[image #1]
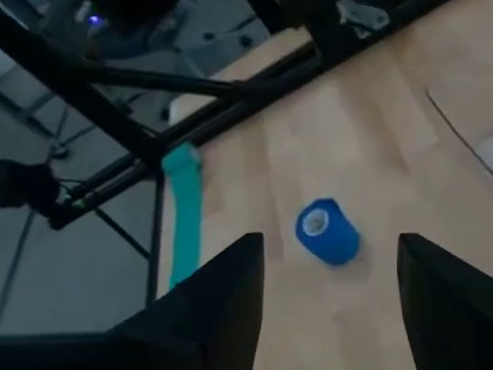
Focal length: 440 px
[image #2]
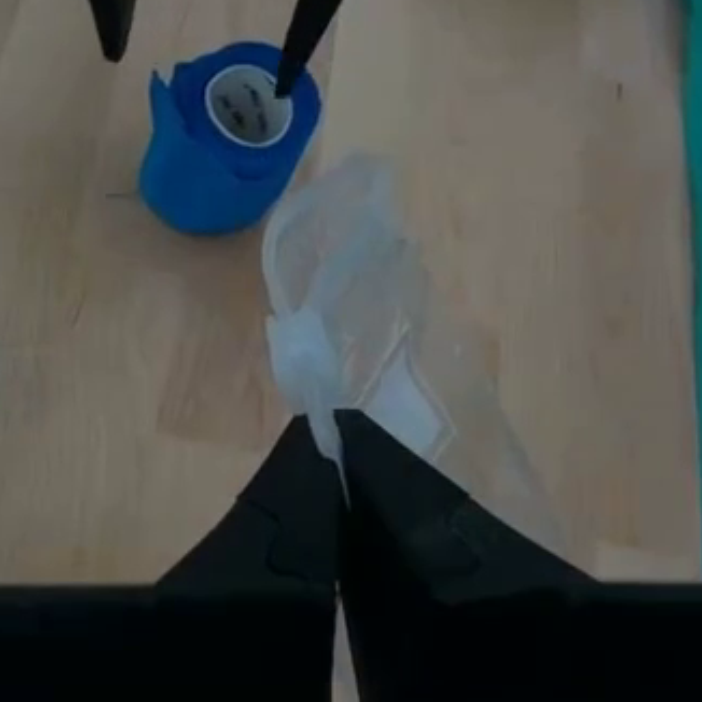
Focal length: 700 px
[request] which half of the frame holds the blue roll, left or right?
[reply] left
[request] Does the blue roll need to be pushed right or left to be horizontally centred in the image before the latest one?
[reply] left
